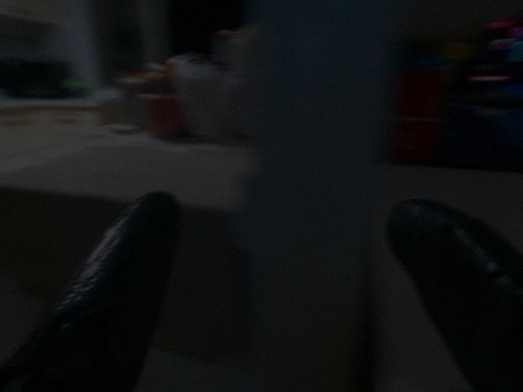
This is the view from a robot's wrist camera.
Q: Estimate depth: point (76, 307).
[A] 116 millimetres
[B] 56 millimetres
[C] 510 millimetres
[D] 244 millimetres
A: B
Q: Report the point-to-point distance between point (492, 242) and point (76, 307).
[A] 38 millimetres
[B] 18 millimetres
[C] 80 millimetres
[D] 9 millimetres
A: C
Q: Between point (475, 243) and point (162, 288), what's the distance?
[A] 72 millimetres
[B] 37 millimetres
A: A
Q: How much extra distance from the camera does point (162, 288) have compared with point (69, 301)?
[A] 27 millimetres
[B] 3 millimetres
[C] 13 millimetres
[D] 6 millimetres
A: A
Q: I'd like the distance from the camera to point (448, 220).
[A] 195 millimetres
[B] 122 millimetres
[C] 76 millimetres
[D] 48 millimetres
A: C
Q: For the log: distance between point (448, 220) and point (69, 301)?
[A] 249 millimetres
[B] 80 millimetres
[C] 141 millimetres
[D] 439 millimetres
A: B
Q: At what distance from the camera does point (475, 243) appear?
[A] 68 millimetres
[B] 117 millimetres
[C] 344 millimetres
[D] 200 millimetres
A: A
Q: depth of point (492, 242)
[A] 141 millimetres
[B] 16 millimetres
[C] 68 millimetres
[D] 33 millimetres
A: C
